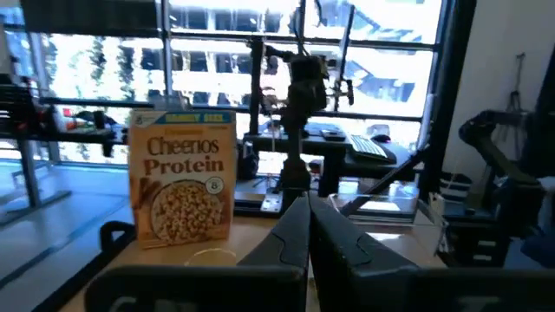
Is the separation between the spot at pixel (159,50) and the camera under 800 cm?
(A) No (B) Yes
(B)
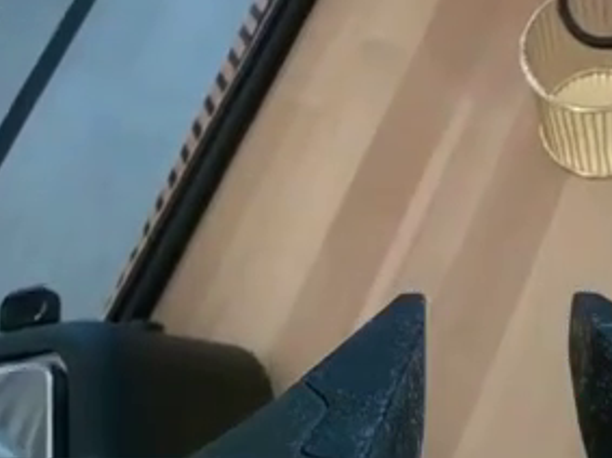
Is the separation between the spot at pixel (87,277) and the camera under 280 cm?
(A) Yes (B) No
(A)
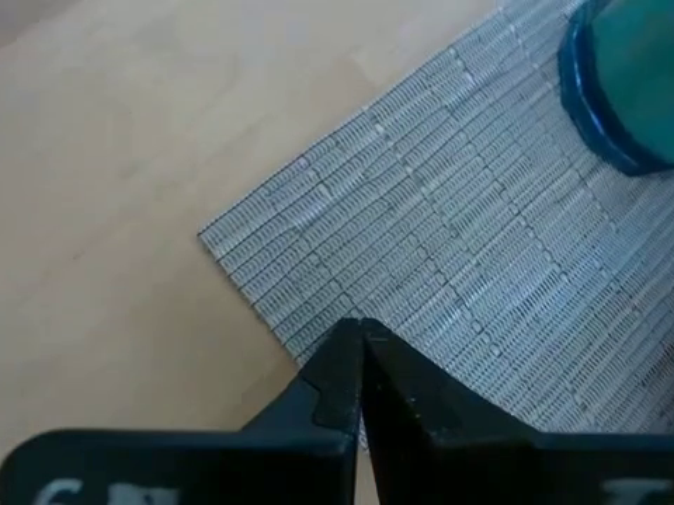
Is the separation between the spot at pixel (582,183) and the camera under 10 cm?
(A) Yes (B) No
(B)
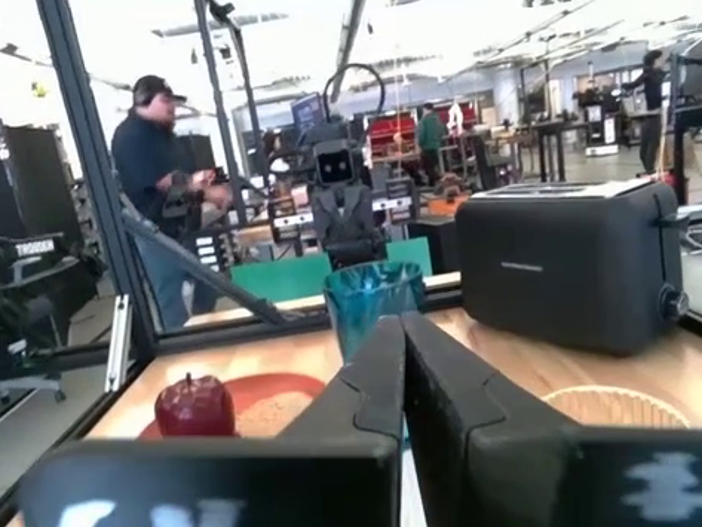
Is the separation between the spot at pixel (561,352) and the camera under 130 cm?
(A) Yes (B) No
(A)
